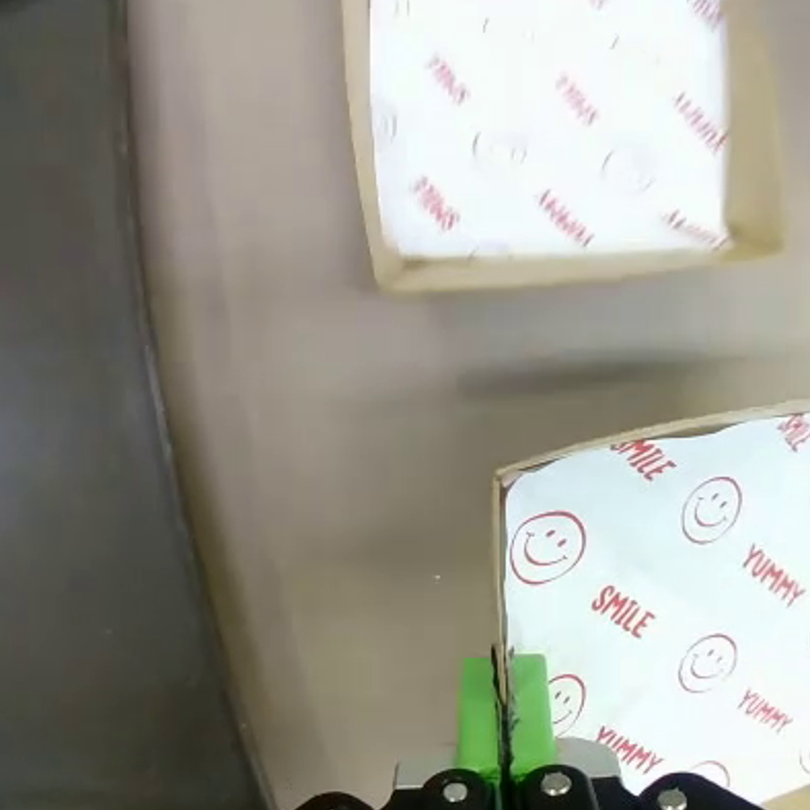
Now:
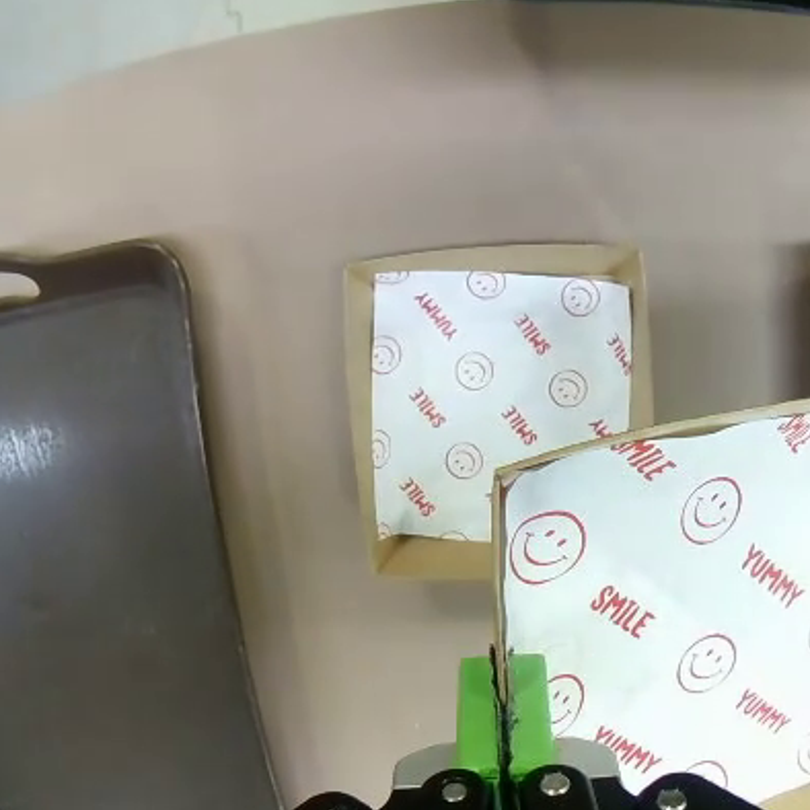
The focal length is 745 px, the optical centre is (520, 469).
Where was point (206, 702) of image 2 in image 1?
[126, 568]
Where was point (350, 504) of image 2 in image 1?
[340, 219]
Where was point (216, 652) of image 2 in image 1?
[139, 482]
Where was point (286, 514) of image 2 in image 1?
[245, 246]
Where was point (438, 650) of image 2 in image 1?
[477, 440]
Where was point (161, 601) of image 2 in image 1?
[59, 409]
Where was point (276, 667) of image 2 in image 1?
[229, 497]
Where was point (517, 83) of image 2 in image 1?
out of view
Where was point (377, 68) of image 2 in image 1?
out of view
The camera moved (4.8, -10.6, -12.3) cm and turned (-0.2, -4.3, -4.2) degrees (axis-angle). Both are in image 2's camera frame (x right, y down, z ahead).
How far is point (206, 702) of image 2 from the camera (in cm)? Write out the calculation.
In image 1: (126, 568)
Lens distortion: too large to triangulate
Estimated depth ≈ 38.3 cm
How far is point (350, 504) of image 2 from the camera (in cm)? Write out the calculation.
In image 1: (340, 219)
Lens distortion: too large to triangulate
Estimated depth ≈ 36.2 cm
